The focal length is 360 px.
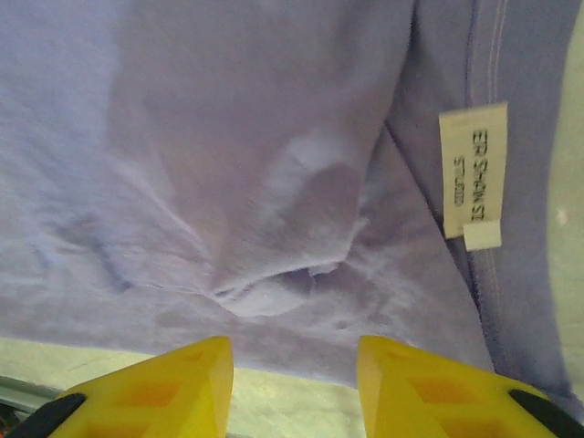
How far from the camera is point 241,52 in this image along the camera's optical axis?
11.2cm

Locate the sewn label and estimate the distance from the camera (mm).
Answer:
[473, 173], 106 mm

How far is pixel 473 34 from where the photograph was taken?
0.091 meters

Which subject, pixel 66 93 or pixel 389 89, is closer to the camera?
pixel 389 89

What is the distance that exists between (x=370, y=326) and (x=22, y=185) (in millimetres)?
175

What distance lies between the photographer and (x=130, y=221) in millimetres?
165

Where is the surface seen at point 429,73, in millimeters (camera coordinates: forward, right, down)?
(99, 39, -41)

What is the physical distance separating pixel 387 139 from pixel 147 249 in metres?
0.120

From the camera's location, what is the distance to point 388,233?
12.5cm

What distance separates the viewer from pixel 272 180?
0.121 metres

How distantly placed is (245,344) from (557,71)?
16.1 centimetres

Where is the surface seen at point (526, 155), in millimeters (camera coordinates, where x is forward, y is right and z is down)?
(100, 68, -18)

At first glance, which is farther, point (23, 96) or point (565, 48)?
point (23, 96)

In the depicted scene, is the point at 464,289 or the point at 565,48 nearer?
the point at 565,48

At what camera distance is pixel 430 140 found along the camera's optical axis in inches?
4.22

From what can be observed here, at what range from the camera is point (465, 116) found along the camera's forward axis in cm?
10.0

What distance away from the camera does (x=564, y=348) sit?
12.5 centimetres

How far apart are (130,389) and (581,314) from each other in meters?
0.136
